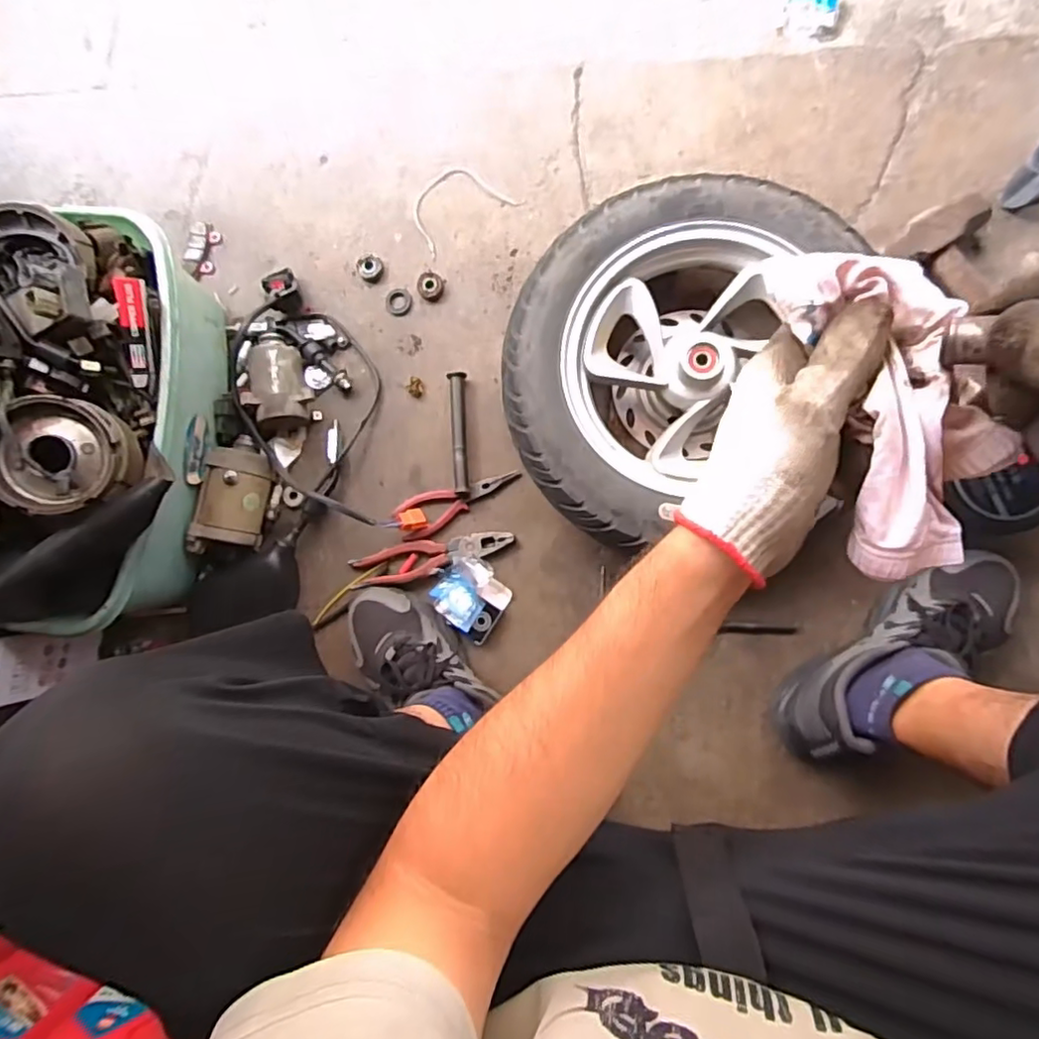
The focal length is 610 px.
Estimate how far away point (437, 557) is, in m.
0.692
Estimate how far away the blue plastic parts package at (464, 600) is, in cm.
68.7
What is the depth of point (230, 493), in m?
0.668
